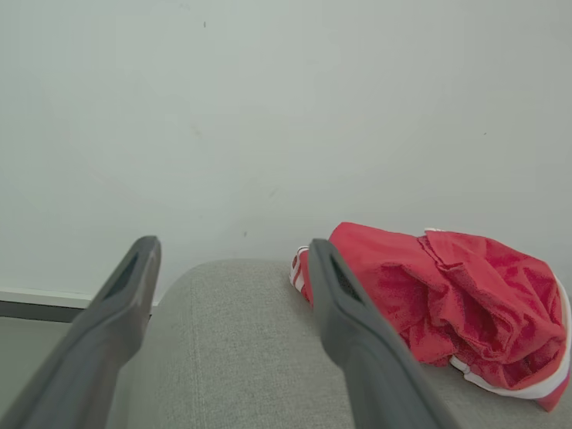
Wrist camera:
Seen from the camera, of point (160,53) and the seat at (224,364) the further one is point (160,53).
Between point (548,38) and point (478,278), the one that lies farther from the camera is point (548,38).
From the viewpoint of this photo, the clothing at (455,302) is 295 mm away.
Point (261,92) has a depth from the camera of 626 mm.
